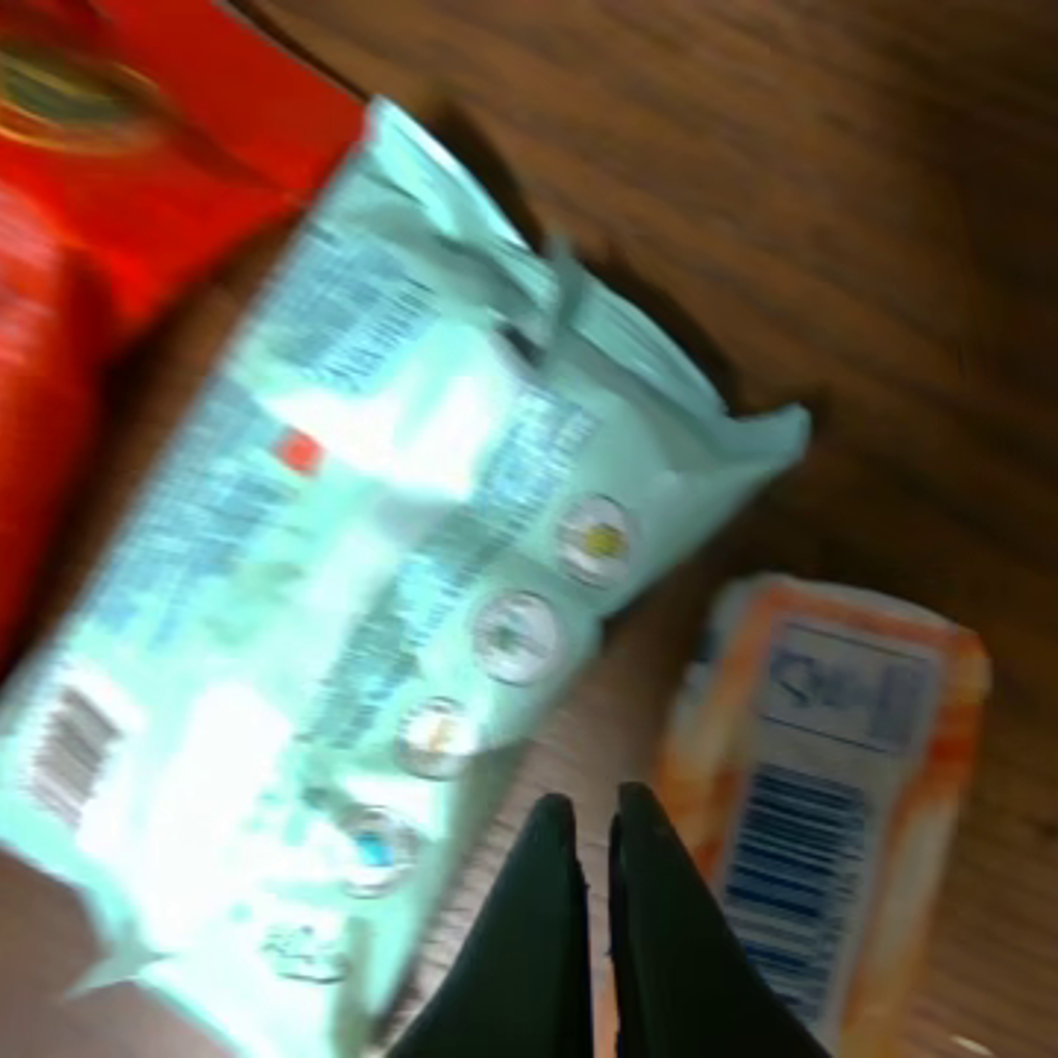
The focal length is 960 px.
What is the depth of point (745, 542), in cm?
15.4
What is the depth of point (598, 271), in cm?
15.9
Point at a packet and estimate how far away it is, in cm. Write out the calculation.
Location: (459, 454)
Edges: (103, 934), (588, 276)
Size in pixels = sqrt((588 - 103)^2 + (934 - 276)^2) = 817 px
Physical size: about 12.4 cm
Distance = focal length * physical size / size in pixels = 960 * 12.4 / 817 = 14.6 cm
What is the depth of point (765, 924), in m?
0.099
